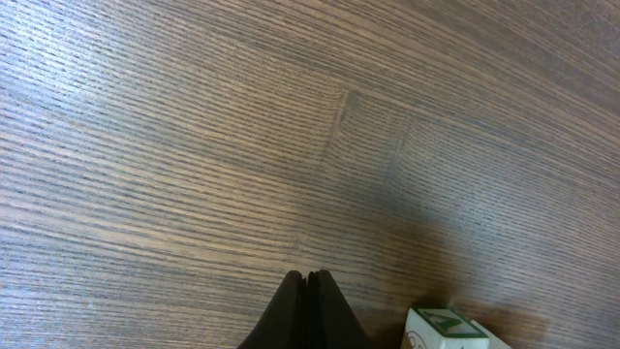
depth of point (552, 107): 0.19 m.
estimated depth of point (449, 107): 0.17 m.
sensor-to-point (220, 203) distance: 0.14 m.
estimated depth of point (548, 321): 0.21 m.
point (145, 74) depth estimate: 0.13 m.
point (153, 139) vs point (434, 297) farther: Point (434, 297).
true distance point (145, 74) to point (449, 107): 0.15 m.
